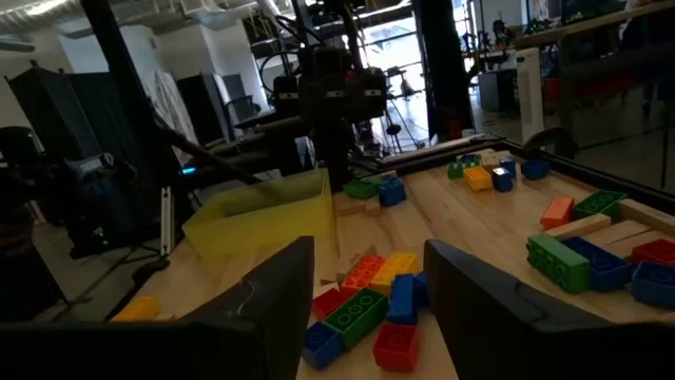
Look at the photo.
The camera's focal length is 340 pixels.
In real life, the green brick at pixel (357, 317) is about 6.0 centimeters long.
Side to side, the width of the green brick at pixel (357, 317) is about 3.7 centimeters.
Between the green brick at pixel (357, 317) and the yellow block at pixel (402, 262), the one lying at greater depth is the yellow block.
